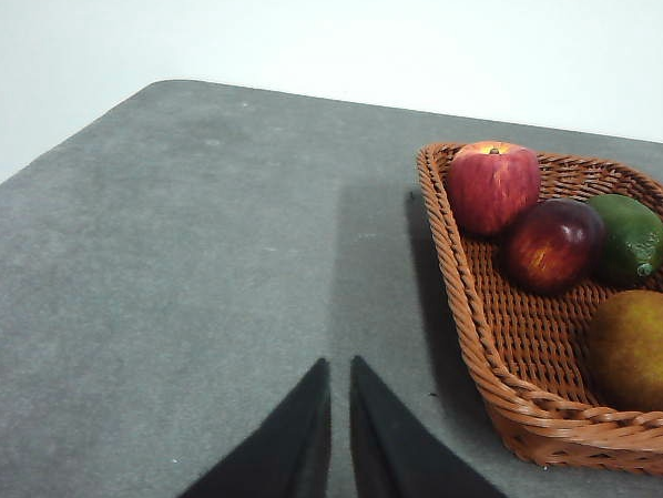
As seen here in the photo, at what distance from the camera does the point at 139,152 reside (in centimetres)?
49.1

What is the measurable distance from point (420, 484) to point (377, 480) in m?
0.016

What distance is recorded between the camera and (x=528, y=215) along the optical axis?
1.101 ft

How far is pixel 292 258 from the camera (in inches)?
14.36

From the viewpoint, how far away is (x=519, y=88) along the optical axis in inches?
27.03

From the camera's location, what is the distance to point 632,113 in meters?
0.697

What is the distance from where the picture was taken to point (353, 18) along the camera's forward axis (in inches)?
25.51

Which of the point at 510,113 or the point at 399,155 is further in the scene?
the point at 510,113

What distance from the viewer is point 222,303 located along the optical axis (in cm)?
31.6

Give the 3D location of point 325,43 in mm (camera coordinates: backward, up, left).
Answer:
(-667, 271, 8)

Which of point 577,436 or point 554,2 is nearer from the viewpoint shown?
point 577,436

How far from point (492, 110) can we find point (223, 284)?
1.723 ft

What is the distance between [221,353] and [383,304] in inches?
4.33

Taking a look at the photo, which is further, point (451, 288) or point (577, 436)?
point (451, 288)

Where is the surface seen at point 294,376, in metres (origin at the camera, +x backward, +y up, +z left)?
(-0.271, -0.069, 0.020)

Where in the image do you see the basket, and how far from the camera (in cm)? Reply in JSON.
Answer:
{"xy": [465, 306], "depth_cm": 23.9}

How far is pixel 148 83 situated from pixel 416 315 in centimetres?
56.1

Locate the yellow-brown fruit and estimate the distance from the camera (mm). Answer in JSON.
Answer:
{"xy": [642, 351], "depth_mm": 243}

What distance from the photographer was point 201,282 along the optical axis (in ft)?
1.086
